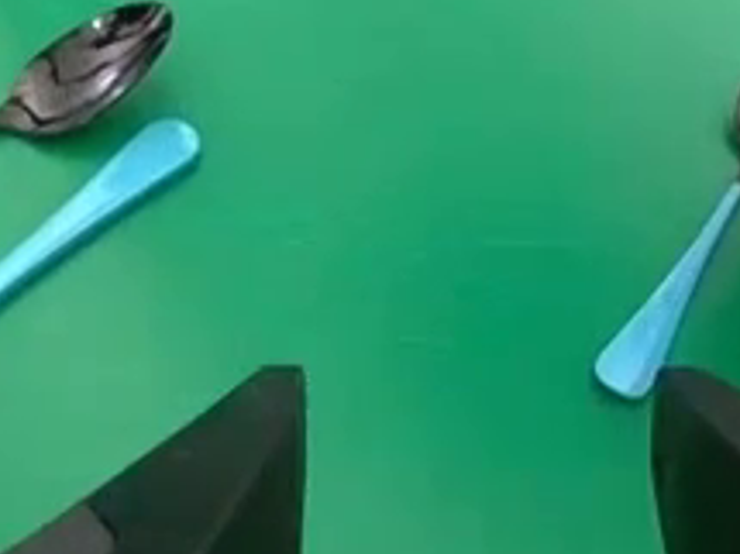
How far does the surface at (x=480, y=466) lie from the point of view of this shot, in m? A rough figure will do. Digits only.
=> 0.31
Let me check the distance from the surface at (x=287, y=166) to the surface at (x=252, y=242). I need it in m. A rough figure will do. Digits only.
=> 0.03
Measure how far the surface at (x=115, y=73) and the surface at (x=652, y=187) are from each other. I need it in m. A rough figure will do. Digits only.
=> 0.19
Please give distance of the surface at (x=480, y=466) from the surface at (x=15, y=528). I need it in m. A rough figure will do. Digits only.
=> 0.12
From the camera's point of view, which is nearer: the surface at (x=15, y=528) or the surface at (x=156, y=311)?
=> surface at (x=15, y=528)
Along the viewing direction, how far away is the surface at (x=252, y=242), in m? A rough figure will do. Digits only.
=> 0.36
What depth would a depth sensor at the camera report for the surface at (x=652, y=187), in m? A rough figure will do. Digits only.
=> 0.38
